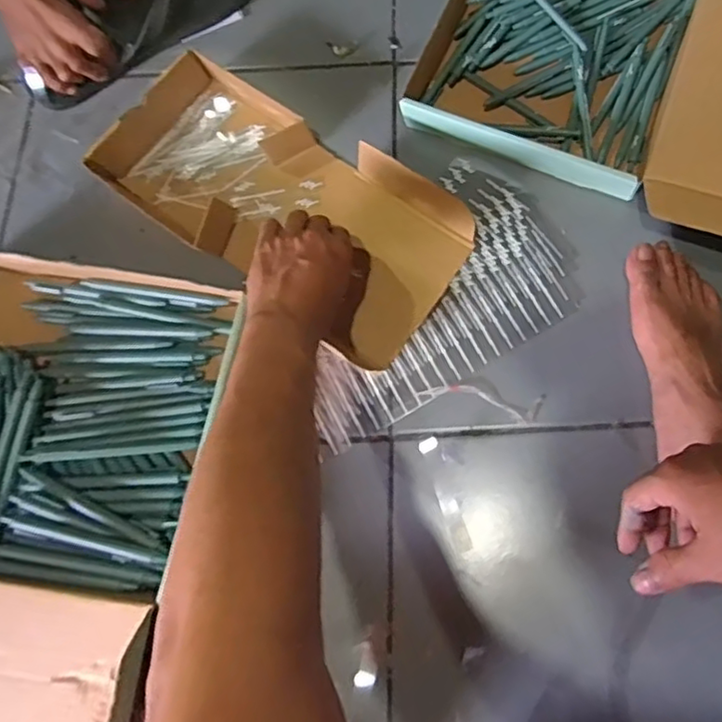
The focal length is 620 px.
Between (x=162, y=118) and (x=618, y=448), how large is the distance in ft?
1.870

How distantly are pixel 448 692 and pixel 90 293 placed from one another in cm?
48.0

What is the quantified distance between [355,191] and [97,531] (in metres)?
0.368

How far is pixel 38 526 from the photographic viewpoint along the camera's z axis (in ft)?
2.012

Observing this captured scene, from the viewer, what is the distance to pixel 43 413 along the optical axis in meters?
0.643

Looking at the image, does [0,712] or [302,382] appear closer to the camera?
[302,382]

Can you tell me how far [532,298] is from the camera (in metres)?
0.579

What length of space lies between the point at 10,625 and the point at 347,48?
0.594m

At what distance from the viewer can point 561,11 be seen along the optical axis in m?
0.588

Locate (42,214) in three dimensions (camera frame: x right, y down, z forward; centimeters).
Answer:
(-31.4, -15.9, 69.4)

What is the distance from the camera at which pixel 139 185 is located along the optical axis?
2.250ft

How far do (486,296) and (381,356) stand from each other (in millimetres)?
115

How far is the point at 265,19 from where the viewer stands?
0.692m

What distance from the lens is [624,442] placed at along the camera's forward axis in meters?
0.544

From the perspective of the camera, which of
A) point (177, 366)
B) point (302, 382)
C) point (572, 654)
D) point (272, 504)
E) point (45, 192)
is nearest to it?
point (272, 504)

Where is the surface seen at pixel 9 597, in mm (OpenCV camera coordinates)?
(-258, 170, 595)

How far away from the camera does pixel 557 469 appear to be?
0.563m

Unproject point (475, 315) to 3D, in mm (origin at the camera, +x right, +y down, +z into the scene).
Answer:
(113, -46, 589)

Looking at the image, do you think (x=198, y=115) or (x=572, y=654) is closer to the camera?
(x=572, y=654)

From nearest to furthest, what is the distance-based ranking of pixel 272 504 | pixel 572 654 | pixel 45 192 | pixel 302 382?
1. pixel 272 504
2. pixel 302 382
3. pixel 572 654
4. pixel 45 192

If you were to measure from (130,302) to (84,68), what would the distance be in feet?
0.883

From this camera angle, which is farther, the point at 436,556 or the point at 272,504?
the point at 436,556

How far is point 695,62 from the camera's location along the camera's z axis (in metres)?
0.516
